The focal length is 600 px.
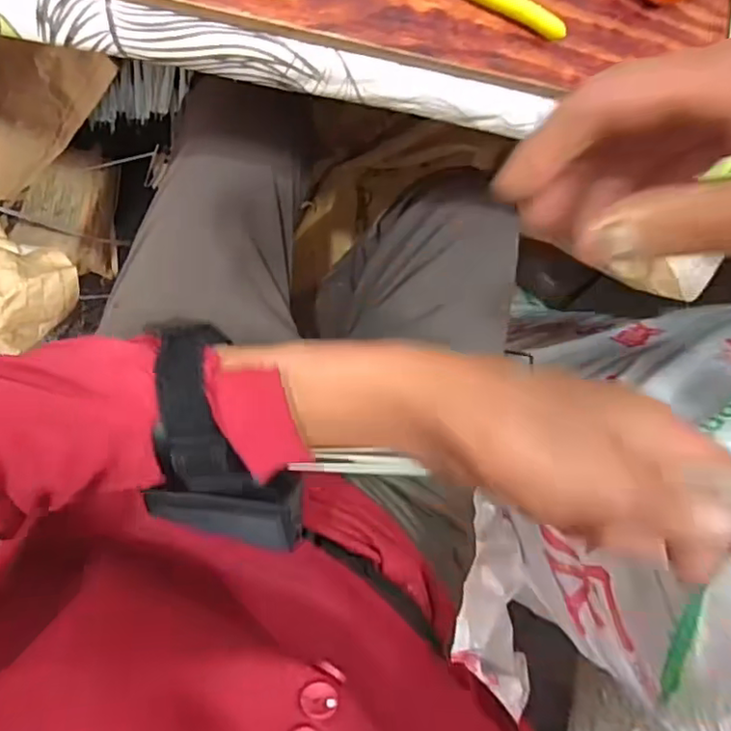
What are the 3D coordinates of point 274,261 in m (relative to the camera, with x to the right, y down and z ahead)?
(-0.086, -0.098, 0.528)

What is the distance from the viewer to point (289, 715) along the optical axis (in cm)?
21.7

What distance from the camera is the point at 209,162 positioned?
0.485 m

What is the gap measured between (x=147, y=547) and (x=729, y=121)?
30.9 centimetres

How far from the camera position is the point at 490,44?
1.139 feet

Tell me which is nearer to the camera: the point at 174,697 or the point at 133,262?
the point at 174,697

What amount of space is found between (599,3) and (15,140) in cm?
56.4

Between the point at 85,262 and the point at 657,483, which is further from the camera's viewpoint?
the point at 85,262

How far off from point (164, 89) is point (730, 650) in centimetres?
77.0

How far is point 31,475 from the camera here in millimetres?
217

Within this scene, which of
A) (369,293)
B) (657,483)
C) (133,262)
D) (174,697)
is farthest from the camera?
(369,293)

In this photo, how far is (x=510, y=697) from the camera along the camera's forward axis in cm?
93.4

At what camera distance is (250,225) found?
1.622 feet

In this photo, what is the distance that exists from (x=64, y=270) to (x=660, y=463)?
2.184 feet

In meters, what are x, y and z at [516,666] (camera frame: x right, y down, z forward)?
(0.206, 0.426, 1.017)

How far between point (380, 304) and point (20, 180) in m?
0.441

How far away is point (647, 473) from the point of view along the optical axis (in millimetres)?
243

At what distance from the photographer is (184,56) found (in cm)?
31.7

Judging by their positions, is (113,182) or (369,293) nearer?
(369,293)

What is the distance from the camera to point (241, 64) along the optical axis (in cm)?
32.6

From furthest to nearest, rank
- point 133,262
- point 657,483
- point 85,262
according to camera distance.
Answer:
point 85,262 → point 133,262 → point 657,483

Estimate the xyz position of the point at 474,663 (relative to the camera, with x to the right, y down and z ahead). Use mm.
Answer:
(122, 353, 842)
